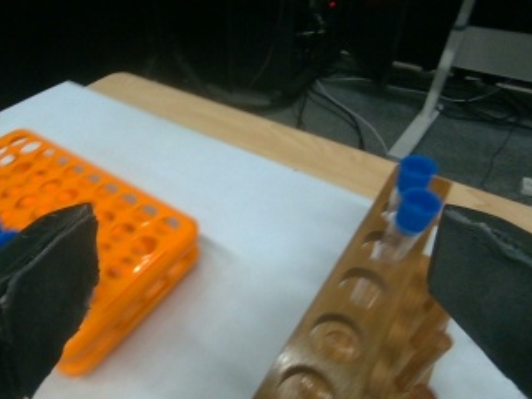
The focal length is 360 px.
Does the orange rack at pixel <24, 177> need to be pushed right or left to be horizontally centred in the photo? right
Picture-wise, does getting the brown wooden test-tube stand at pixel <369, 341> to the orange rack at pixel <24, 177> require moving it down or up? up
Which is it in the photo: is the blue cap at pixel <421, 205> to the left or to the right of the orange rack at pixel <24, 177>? right
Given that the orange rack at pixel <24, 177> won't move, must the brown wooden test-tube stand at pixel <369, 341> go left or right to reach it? left
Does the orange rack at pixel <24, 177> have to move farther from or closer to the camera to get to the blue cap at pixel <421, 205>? closer
